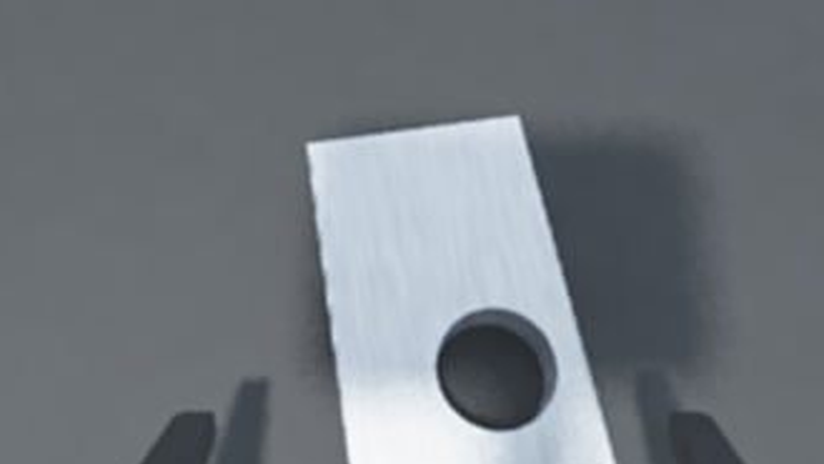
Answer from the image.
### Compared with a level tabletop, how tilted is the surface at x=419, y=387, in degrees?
0

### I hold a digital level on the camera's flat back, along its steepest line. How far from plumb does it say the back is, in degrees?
67

